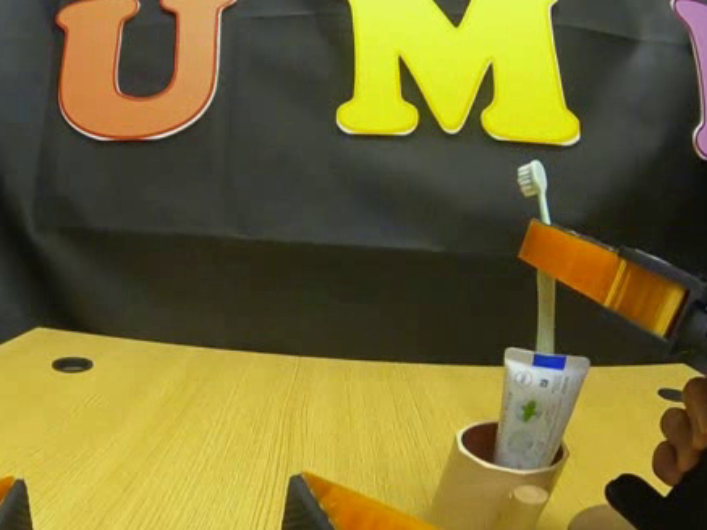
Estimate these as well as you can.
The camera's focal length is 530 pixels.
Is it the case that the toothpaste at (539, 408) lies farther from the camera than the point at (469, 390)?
No

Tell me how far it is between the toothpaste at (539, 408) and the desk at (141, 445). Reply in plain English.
The toothpaste at (539, 408) and the desk at (141, 445) sit about 33.3 centimetres from each other.

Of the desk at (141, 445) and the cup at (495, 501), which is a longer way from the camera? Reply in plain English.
Between the desk at (141, 445) and the cup at (495, 501), the object deeper in the scene is the desk.

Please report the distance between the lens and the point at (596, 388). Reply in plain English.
Looking through the camera, the point at (596, 388) is about 66.7 centimetres away.

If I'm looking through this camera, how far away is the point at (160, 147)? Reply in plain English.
In camera coordinates, the point at (160, 147) has a depth of 67.8 centimetres.

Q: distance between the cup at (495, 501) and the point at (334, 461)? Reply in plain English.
The distance of the cup at (495, 501) from the point at (334, 461) is about 19.7 centimetres.

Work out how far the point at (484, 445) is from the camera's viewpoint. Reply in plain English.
From the viewpoint of this photo, the point at (484, 445) is 33.4 centimetres away.

